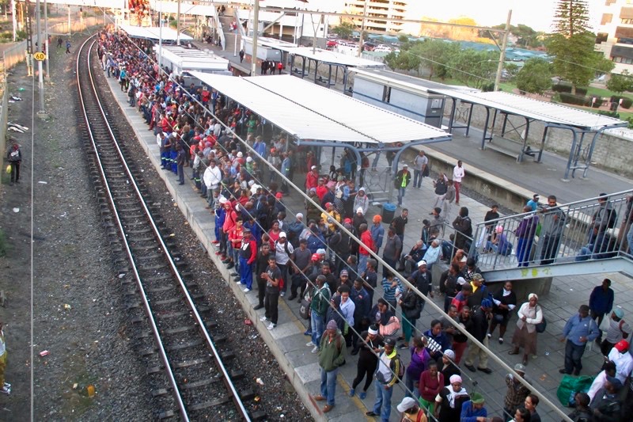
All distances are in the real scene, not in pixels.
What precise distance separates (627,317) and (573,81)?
32880mm

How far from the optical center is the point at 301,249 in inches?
389

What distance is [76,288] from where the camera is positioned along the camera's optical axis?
11078mm

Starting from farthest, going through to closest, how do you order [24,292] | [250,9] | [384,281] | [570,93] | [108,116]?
[250,9] → [570,93] → [108,116] → [24,292] → [384,281]

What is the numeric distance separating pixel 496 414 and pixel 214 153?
32.3ft

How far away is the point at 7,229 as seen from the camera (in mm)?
13164

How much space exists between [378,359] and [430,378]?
2.59 feet

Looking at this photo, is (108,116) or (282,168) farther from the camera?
(108,116)

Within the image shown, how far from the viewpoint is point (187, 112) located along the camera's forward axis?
2012 cm

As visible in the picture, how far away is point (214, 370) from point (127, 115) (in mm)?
18262

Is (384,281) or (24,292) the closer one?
(384,281)

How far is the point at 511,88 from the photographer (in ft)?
150

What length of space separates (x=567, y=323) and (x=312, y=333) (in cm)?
395

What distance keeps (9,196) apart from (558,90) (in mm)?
38923

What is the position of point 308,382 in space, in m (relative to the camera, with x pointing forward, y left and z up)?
(8.27, 0.11, -2.53)

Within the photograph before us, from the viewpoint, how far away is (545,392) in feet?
27.5

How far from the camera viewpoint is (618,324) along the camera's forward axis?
8469mm

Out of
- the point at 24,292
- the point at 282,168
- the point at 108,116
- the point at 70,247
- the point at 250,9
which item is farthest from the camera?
the point at 250,9

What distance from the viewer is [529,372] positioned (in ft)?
29.1

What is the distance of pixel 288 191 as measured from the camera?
15891 mm

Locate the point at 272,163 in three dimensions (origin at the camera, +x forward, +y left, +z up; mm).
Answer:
(16016, 1260, 1362)

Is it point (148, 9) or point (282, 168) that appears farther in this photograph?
point (148, 9)

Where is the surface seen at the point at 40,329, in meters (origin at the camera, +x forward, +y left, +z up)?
(9.70, 4.79, -2.06)
